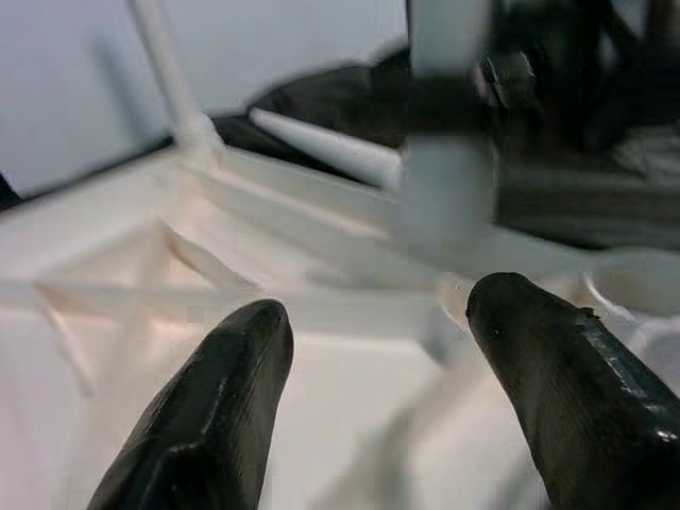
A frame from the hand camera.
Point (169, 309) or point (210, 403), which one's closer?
point (210, 403)
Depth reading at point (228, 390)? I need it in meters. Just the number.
0.064
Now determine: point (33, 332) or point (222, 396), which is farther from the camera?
point (33, 332)
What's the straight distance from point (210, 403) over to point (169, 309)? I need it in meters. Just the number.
0.212
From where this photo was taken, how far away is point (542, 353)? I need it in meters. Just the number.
0.072
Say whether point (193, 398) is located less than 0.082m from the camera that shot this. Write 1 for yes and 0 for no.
1
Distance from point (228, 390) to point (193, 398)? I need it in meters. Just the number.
0.005
